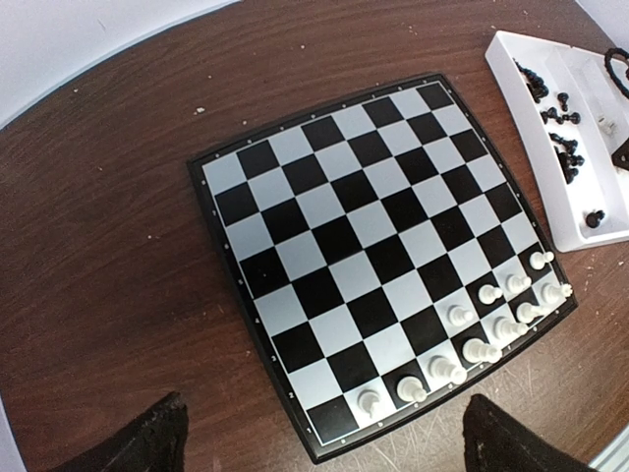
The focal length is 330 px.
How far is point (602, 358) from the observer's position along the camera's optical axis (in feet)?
0.833

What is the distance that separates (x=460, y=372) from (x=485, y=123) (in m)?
0.258

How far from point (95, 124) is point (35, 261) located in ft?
0.571

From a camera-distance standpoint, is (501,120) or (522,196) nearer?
(522,196)

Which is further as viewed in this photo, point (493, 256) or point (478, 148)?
point (478, 148)

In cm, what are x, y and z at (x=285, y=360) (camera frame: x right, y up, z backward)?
(-2.9, -8.7, -24.2)

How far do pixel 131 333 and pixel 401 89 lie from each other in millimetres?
349

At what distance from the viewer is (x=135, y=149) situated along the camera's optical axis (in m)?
0.304

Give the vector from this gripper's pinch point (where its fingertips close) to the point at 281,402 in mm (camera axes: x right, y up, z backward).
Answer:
(-33, -68, -142)

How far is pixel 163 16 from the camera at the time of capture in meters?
0.346

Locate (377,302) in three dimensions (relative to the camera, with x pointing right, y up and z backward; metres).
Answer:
(0.042, -0.044, -0.253)

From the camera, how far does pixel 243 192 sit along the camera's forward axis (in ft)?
0.900

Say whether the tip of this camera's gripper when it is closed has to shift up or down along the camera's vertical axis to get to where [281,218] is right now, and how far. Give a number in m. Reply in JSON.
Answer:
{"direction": "up", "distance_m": 0.075}

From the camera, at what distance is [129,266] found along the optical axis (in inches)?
10.78

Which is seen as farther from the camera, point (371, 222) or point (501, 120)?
point (501, 120)

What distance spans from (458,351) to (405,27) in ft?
1.244

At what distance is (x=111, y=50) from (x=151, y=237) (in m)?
0.310

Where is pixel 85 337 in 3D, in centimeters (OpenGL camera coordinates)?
(-23.0, -8.9, -25.6)

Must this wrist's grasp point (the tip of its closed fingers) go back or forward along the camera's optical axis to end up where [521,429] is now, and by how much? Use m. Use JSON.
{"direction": "back", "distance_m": 0.027}

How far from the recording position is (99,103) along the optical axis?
1.056 feet

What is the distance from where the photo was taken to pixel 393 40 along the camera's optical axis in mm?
343

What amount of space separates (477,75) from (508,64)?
4.4cm

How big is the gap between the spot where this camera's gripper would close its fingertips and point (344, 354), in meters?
0.154

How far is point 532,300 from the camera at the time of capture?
0.253 meters

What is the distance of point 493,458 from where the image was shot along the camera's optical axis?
73 mm
